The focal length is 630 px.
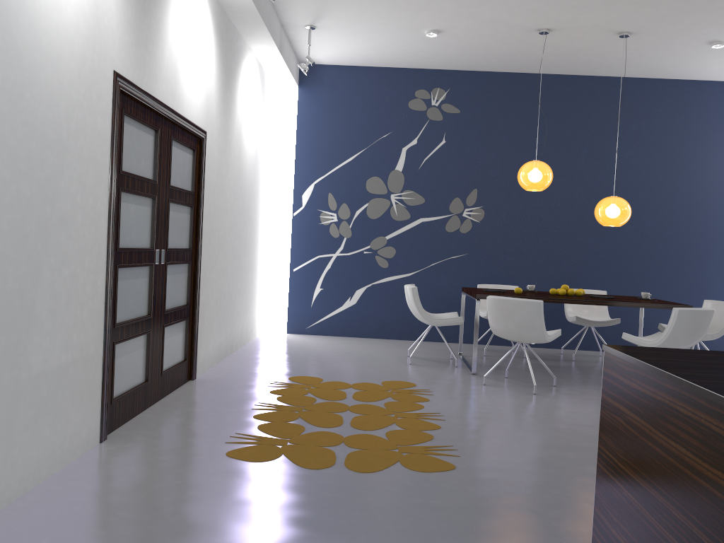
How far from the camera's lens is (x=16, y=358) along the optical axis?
265 centimetres

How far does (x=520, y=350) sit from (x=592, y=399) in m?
2.57

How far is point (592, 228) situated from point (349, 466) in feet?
19.0

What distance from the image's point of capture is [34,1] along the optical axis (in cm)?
265

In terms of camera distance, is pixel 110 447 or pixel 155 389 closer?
pixel 110 447

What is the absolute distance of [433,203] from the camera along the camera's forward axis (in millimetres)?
8072

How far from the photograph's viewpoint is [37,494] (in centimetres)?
277

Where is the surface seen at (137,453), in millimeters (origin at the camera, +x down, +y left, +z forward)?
(976, 1203, 3361)

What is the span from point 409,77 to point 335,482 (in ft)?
20.1

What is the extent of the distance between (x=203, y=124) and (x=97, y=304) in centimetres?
223

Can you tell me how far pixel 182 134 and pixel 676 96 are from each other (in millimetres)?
6342

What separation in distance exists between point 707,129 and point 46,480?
8158 mm

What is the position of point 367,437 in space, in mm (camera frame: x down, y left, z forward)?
(1019, -33, 3853)

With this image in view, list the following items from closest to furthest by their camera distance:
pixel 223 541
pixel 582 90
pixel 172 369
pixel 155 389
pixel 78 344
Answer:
pixel 223 541 → pixel 78 344 → pixel 155 389 → pixel 172 369 → pixel 582 90

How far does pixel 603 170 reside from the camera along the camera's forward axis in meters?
7.98

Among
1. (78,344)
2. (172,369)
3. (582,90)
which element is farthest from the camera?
(582,90)

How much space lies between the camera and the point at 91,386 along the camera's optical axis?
3.36 meters

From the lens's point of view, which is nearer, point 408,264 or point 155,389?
point 155,389

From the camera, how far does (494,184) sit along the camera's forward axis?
8.04 metres

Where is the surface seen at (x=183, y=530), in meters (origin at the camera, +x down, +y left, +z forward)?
(1.03, 0.71, 2.50)

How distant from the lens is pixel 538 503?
2.96 metres

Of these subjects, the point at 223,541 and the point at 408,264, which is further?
the point at 408,264

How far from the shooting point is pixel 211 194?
5430 millimetres
